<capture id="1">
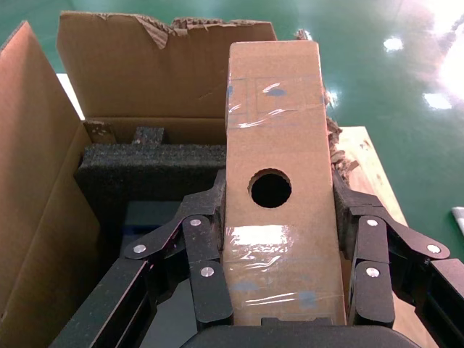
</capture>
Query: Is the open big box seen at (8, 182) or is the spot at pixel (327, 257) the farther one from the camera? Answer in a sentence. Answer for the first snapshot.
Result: Between the open big box seen at (8, 182) and the spot at pixel (327, 257), the greater distance from the camera belongs to the open big box seen at (8, 182).
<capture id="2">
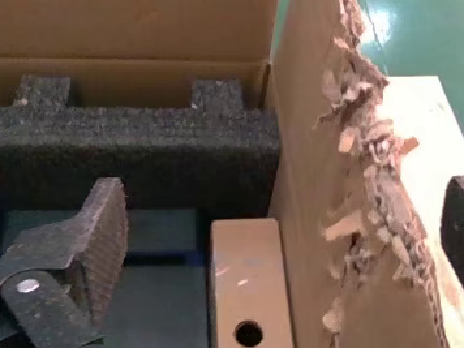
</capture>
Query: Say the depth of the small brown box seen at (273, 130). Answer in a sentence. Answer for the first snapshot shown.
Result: The camera sees the small brown box seen at (273, 130) at a depth of 15.5 cm.
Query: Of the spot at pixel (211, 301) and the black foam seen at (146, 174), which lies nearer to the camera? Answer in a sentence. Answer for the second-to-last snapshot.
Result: Of the spot at pixel (211, 301) and the black foam seen at (146, 174), nearest the camera position is the spot at pixel (211, 301).
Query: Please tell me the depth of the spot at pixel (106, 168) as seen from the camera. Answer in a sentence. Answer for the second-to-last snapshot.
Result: The camera is separated from the spot at pixel (106, 168) by 41.1 cm.
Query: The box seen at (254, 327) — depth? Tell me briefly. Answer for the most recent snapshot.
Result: The box seen at (254, 327) sits 38.7 cm from the camera.
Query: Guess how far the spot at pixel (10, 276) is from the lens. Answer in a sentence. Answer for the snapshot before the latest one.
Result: The spot at pixel (10, 276) is at a depth of 30.1 cm.
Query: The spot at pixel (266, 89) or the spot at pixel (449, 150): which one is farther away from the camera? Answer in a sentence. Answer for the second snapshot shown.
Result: As for the spot at pixel (266, 89) and the spot at pixel (449, 150), the farther away is the spot at pixel (449, 150).
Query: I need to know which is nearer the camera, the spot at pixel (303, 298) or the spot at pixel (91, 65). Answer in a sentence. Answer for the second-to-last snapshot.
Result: The nearer to the camera, of the spot at pixel (303, 298) and the spot at pixel (91, 65), is the spot at pixel (303, 298).
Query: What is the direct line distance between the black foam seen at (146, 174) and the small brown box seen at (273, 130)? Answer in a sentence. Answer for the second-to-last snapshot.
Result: The distance of the black foam seen at (146, 174) from the small brown box seen at (273, 130) is about 29.7 cm.
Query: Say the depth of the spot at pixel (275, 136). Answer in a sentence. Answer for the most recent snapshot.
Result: The range from the camera to the spot at pixel (275, 136) is 42.2 cm.
